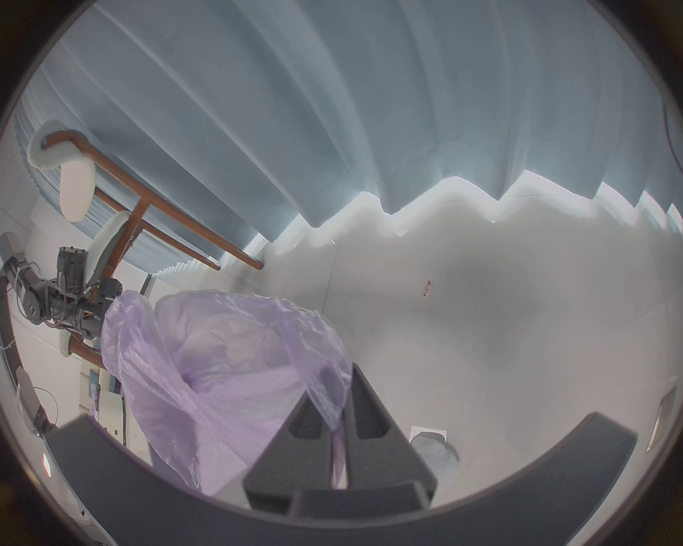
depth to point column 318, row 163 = 39.3 cm
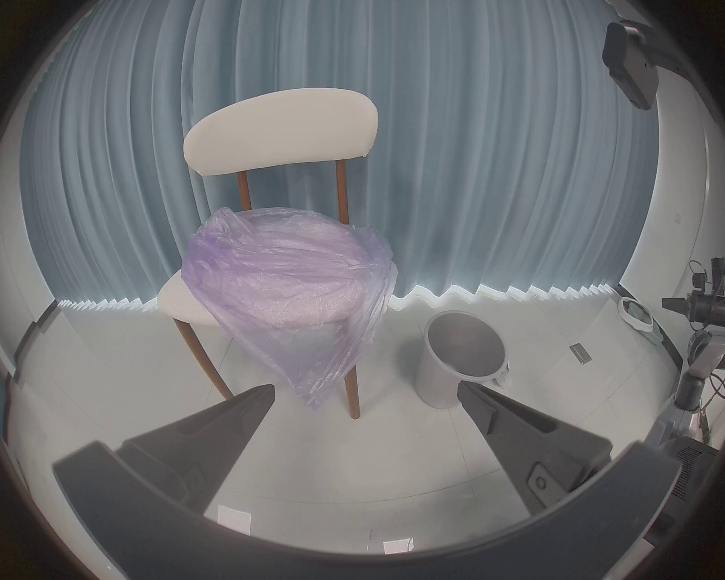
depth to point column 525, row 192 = 68.2 cm
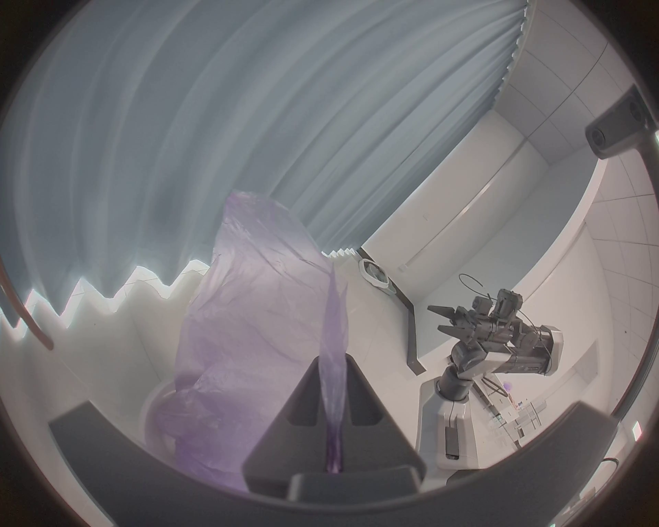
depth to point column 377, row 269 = 208.7 cm
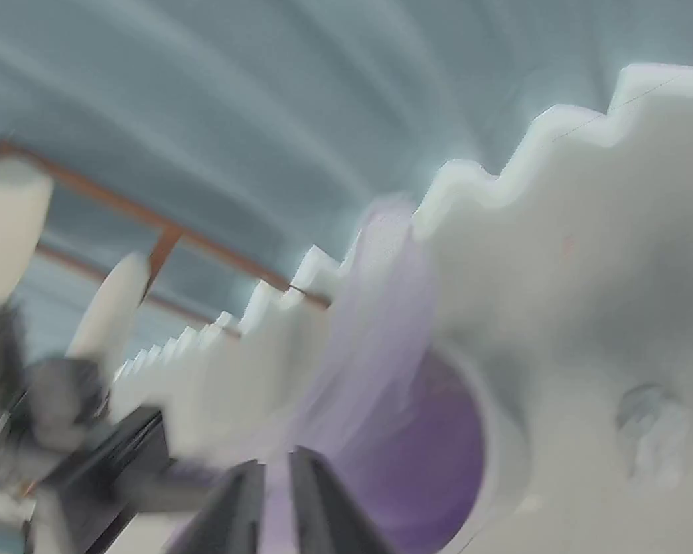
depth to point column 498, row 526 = 38.8 cm
